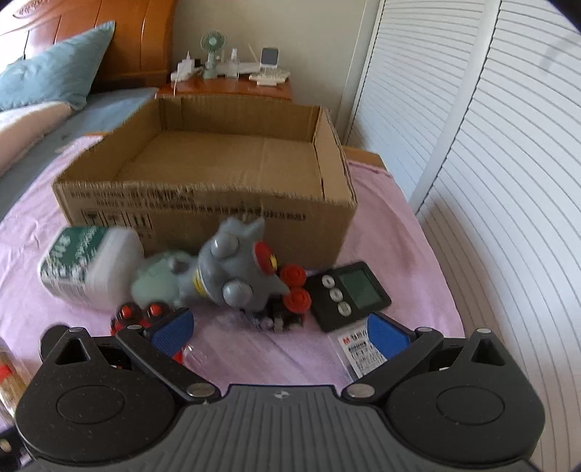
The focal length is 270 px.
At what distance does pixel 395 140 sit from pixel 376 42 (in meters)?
0.536

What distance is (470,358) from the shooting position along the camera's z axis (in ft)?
0.202

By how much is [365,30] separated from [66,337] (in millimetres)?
1355

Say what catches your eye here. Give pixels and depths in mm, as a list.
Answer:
- black timer (349, 294): 217 mm
- nightstand (225, 87): 814 mm
- small packet (360, 349): 183 mm

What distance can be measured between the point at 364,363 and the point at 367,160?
335mm

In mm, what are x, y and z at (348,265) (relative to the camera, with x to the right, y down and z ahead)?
(60, 15, 238)

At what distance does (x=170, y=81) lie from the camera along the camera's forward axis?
0.872 m

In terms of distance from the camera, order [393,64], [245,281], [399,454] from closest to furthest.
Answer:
1. [399,454]
2. [245,281]
3. [393,64]

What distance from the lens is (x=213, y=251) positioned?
0.508 feet

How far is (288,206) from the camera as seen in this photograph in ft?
0.603

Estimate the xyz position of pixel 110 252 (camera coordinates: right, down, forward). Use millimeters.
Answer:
(-126, 2, 170)

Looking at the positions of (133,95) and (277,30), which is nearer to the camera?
(133,95)

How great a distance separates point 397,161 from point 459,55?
41.0 cm

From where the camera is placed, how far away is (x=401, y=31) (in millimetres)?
641

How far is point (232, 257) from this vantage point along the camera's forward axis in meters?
0.154

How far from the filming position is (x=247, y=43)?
0.929 meters

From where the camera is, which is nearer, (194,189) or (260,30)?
(194,189)

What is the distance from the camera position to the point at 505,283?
1.047 ft
